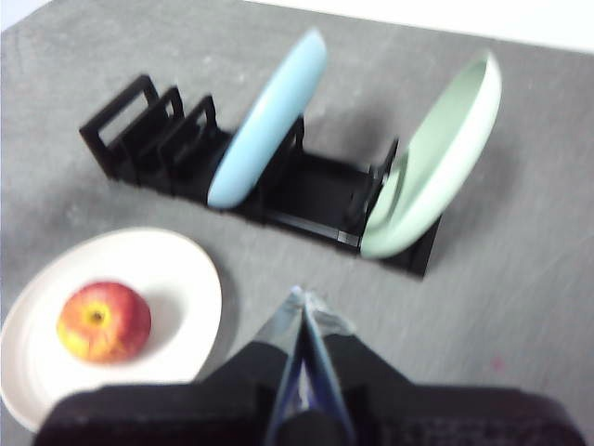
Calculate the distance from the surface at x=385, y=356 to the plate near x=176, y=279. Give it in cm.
about 21.6 centimeters
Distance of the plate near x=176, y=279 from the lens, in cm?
about 42.4 centimeters
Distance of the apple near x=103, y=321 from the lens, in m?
about 0.336 meters
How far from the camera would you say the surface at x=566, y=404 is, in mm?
about 336 millimeters
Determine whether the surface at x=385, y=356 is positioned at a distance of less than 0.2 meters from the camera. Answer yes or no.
no
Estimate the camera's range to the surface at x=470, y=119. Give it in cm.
about 28.2 centimeters
